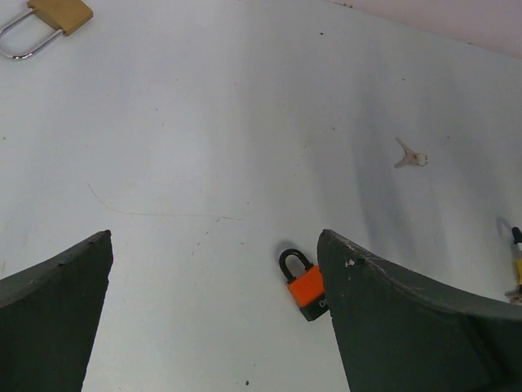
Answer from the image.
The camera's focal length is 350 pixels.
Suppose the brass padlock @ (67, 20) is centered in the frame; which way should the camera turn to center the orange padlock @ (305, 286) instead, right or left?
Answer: right
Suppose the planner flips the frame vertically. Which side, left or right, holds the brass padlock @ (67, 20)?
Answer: left
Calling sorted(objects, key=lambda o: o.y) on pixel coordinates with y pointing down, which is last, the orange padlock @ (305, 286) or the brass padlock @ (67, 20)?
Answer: the orange padlock
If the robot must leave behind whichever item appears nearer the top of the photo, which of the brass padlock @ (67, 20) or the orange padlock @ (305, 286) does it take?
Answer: the orange padlock
